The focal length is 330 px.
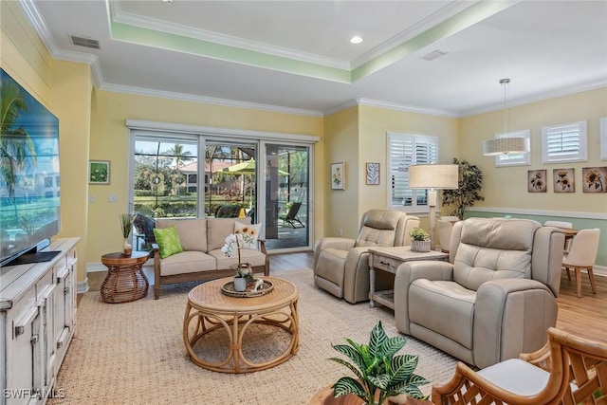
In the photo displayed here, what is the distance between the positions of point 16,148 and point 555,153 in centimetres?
688

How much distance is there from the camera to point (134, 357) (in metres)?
2.46

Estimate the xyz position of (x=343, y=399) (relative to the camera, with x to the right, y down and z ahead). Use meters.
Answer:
(0.15, 0.72, 1.19)

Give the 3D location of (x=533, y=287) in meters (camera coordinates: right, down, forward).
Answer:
(1.56, 0.58, 2.21)

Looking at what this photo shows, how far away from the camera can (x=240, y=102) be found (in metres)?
6.07

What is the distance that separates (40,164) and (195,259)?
200cm

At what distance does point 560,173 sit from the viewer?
5402 millimetres

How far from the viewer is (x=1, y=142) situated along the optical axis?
1.64m

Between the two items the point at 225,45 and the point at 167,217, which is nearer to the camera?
the point at 225,45

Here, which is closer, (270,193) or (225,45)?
(225,45)

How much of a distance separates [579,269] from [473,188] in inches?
115

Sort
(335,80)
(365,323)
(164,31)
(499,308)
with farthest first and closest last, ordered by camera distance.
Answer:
(335,80)
(164,31)
(365,323)
(499,308)

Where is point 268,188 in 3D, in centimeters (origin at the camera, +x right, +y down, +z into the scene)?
(-69, -28, 654)

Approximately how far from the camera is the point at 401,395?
1.05 metres

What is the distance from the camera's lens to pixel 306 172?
6.96 metres

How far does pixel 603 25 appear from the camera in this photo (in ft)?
10.8

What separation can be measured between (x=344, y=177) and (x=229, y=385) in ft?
15.4

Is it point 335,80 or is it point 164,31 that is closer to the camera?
point 164,31

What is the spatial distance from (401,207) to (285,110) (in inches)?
118

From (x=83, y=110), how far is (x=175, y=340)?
9.79 ft

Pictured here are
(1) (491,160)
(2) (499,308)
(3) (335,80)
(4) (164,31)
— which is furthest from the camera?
(1) (491,160)

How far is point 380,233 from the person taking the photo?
13.3 feet

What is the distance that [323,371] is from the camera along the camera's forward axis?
2.26 m
